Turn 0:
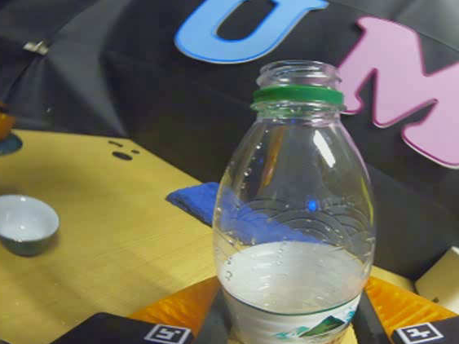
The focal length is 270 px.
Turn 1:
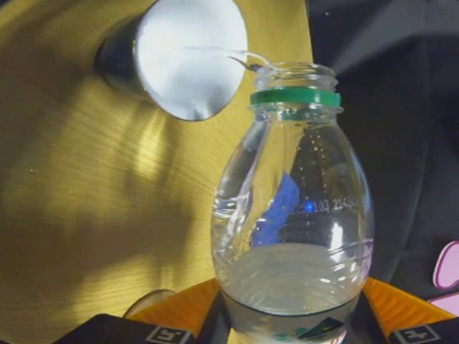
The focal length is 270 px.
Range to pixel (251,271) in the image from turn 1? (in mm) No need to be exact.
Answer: 92
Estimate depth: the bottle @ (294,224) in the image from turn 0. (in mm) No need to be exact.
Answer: 86
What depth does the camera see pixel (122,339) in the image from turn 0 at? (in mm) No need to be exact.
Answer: 70
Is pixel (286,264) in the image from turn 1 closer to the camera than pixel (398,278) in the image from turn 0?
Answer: Yes
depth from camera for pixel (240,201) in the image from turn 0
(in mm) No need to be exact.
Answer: 95
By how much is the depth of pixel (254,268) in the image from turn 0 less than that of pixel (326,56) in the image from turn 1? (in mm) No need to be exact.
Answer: 501
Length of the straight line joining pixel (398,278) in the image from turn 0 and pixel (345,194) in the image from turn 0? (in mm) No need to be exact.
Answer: 625
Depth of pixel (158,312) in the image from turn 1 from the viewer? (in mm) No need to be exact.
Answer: 100
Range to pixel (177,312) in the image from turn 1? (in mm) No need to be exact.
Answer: 100
